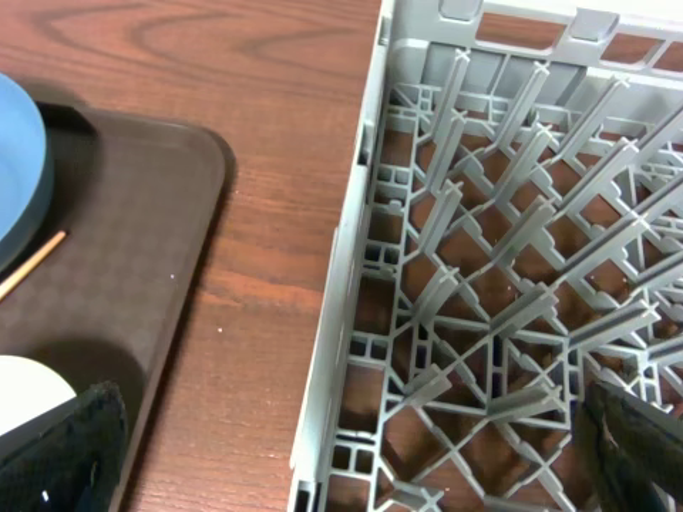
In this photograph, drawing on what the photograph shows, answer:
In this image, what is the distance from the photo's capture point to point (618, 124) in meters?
0.387

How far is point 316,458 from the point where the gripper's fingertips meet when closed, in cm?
11.1

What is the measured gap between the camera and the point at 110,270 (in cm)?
32.7

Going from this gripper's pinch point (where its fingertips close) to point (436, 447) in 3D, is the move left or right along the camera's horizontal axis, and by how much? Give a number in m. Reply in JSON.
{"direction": "right", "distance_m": 0.058}

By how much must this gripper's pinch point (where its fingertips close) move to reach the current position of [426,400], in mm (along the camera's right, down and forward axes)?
(51, 53, 186)

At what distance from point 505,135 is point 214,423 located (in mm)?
304

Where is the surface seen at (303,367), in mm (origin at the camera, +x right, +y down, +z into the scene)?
(-25, 74, 309)

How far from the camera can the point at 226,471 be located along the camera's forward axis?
0.918 feet

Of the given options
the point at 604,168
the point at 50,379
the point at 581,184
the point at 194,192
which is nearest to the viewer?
the point at 50,379

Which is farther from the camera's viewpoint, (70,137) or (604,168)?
(70,137)

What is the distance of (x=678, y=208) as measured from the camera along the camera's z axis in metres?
0.353

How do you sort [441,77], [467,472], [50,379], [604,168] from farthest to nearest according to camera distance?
1. [441,77]
2. [604,168]
3. [467,472]
4. [50,379]

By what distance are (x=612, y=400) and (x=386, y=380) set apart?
0.211m

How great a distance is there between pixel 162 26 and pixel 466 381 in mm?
411

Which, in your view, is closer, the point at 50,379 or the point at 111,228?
the point at 50,379

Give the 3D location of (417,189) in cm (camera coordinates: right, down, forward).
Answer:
(5.8, -5.0, 35.2)

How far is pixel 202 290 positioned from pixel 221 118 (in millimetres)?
155

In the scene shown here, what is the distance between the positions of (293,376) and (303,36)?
31.7 centimetres

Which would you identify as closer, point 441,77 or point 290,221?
point 290,221

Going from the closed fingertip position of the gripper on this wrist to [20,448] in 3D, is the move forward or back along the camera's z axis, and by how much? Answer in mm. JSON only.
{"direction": "back", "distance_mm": 28}

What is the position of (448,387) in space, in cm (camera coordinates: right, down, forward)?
(6.6, 8.0, 28.1)

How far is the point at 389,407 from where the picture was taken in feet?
0.944

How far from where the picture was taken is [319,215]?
35.7 cm

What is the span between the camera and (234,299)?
325 mm

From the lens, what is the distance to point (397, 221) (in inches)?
13.42

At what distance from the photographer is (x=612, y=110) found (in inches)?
14.90

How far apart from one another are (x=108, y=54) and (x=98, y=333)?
0.261 meters
